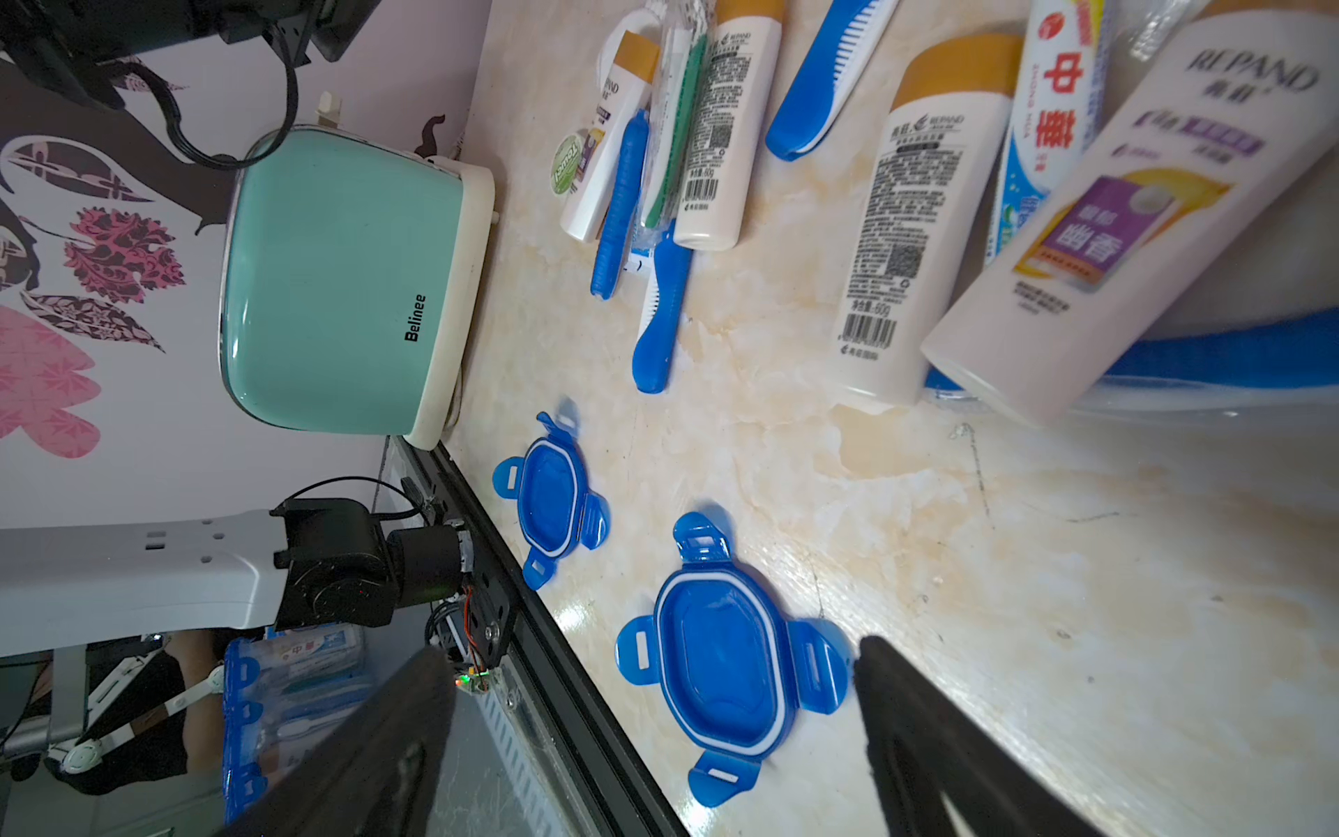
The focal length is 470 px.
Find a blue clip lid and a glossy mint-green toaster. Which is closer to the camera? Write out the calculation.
Blue clip lid: at (560, 510), depth: about 35.2 cm
Glossy mint-green toaster: at (356, 224), depth: about 38.9 cm
Comparison: 35.2 < 38.9
Closer to the camera: blue clip lid
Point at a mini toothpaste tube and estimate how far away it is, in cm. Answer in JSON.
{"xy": [1062, 74], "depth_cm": 14.0}
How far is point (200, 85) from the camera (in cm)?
45.2
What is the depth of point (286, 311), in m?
0.387
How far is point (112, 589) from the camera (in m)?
0.272
